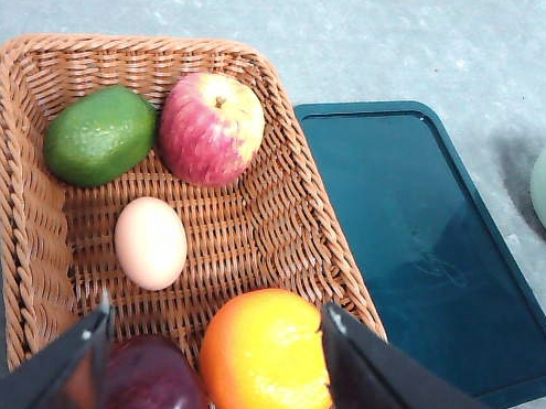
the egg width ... 4.3 centimeters
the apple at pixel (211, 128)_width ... 6.6 centimeters
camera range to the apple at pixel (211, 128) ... 31.5 centimeters
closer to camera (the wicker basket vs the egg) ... the egg
